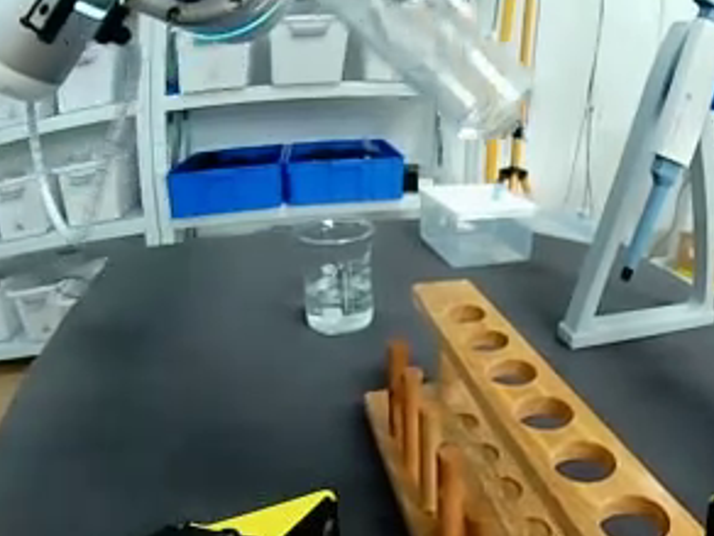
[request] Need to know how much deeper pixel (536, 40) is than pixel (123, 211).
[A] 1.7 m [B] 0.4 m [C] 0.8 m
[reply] B
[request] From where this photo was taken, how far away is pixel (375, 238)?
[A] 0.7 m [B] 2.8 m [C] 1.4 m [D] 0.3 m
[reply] A
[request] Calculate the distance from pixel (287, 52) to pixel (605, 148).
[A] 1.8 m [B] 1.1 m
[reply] A
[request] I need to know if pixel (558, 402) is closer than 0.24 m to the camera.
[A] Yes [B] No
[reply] A
